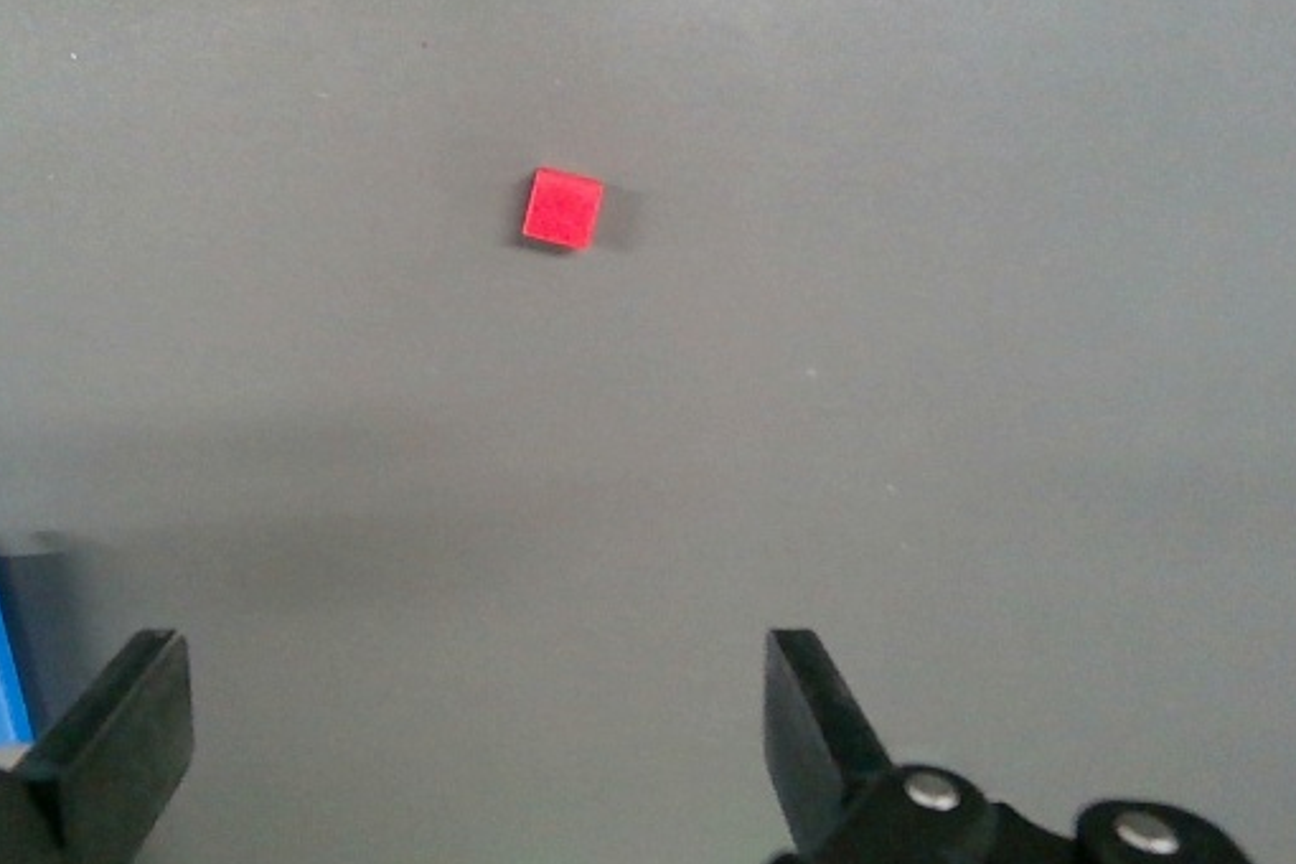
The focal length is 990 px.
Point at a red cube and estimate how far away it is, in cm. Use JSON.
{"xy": [562, 209], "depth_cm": 53.6}
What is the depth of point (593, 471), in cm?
58.3
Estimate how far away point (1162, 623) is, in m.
0.590
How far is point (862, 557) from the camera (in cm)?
58.8
